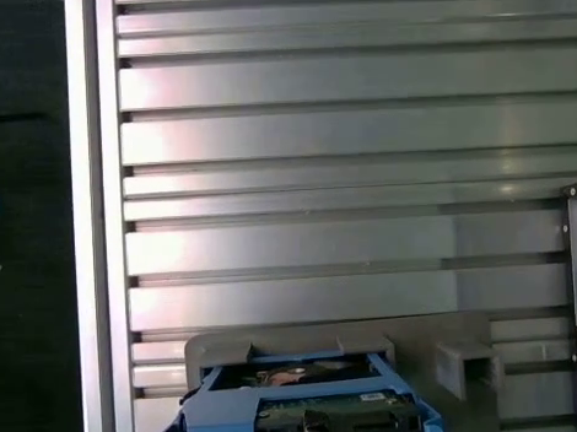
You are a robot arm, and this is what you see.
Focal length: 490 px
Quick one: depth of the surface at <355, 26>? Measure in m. 0.362
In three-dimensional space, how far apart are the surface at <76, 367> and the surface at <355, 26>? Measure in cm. 107.9
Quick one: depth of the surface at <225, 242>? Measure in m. 0.351
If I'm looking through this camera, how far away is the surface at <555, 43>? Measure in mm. 361
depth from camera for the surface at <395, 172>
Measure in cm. 35.4
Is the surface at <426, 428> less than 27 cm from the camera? Yes.
